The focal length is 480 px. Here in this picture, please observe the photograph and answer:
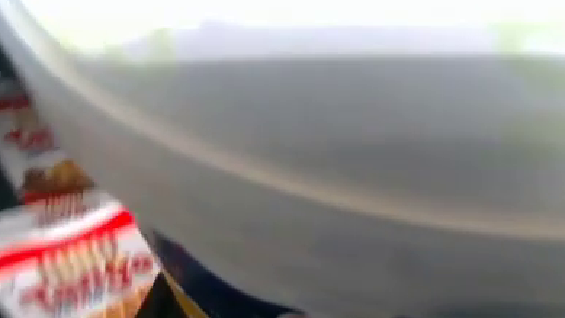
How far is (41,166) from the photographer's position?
438mm

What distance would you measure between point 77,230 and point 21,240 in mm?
30

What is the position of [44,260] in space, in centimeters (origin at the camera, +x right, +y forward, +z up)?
(-13.4, 27.0, -5.8)

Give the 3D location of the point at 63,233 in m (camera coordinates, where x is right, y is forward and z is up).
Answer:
(-0.126, 0.276, -0.043)

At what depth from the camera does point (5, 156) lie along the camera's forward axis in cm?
41.7

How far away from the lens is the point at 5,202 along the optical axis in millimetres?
487

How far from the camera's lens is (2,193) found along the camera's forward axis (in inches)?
18.99

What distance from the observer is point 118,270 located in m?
0.301

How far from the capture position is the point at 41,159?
1.425ft

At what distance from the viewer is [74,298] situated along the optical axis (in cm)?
29.4

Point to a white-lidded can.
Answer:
[410,156]

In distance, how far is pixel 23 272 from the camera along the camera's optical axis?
26.6 cm
